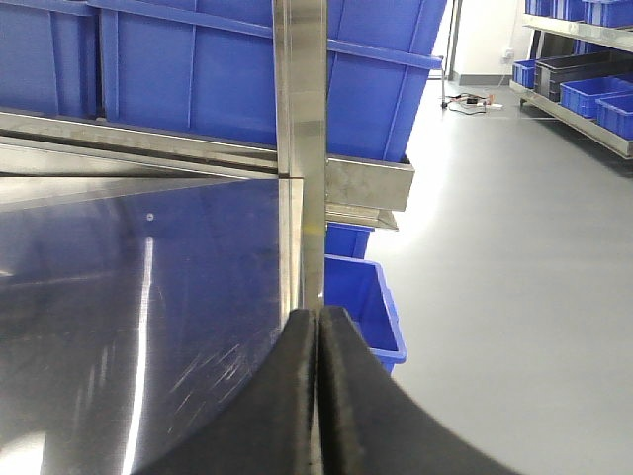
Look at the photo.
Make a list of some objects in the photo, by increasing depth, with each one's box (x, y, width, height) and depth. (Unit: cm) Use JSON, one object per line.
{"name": "metal shelf rack", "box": [0, 0, 414, 310], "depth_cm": 66.6}
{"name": "blue plastic crate", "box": [0, 0, 98, 118], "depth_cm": 67.6}
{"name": "blue plastic crate", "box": [89, 0, 357, 161], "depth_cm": 68.1}
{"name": "blue plastic crate", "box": [324, 255, 83, 117], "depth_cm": 132.2}
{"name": "blue plastic crate", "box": [325, 223, 49, 36], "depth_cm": 143.1}
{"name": "blue plastic crate", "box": [561, 77, 72, 42], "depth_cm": 324.3}

